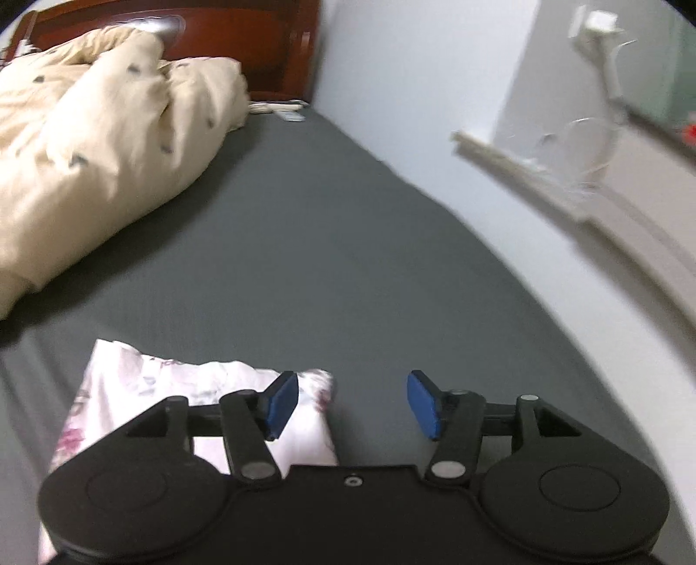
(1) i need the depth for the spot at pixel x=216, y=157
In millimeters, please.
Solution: approx. 508 mm
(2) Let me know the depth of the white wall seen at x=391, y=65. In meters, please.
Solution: approx. 0.772 m
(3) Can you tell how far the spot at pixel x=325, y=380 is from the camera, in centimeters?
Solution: approx. 22.6 cm
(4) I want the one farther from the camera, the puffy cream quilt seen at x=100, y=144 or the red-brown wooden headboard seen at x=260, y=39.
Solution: the red-brown wooden headboard
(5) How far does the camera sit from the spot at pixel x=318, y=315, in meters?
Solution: approx. 0.279 m
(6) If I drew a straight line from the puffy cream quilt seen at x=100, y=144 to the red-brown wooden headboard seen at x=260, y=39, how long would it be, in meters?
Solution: approx. 1.201 m
